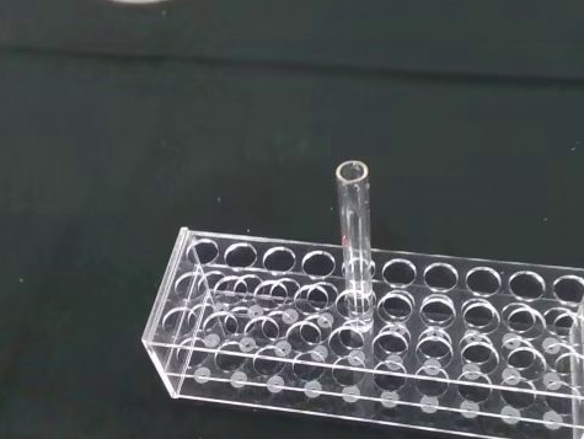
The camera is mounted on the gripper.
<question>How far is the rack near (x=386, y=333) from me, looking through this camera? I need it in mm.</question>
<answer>Around 479 mm.</answer>
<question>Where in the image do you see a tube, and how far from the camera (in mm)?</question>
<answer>(x=354, y=229), 399 mm</answer>
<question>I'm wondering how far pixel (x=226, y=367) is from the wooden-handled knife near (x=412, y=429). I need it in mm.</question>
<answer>I don't see the wooden-handled knife anywhere in the frame.</answer>
